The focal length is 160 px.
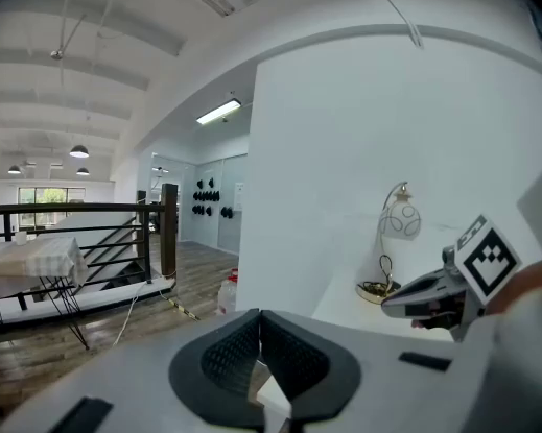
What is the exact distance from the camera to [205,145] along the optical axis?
13.838 ft

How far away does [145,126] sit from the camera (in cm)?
209.3

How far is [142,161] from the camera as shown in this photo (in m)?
3.139

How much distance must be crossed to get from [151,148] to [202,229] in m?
2.598

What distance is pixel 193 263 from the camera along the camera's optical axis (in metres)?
2.696

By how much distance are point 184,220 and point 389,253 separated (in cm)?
489.8

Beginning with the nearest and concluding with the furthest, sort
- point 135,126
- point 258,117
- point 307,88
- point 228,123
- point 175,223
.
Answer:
point 307,88
point 258,117
point 175,223
point 135,126
point 228,123

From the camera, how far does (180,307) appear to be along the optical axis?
1.332m

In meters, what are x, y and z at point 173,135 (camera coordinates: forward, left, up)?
(3.140, 2.228, 1.968)

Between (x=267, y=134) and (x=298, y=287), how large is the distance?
34.51 inches

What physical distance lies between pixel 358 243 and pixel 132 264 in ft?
11.148

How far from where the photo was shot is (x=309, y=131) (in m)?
0.763

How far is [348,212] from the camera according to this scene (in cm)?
66.8

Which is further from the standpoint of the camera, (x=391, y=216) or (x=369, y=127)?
(x=369, y=127)

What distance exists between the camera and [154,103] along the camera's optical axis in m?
1.991

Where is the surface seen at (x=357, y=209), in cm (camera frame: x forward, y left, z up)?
(64.9, -37.7, 3.6)

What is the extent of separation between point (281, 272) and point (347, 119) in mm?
844

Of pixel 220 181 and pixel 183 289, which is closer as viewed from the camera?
pixel 183 289

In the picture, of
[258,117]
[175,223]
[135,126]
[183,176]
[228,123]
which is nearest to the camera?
[258,117]

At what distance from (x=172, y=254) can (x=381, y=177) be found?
2.110 meters

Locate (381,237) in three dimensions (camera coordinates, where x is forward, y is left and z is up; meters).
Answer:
(0.592, -0.466, -0.079)

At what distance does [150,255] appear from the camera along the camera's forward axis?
271.7cm
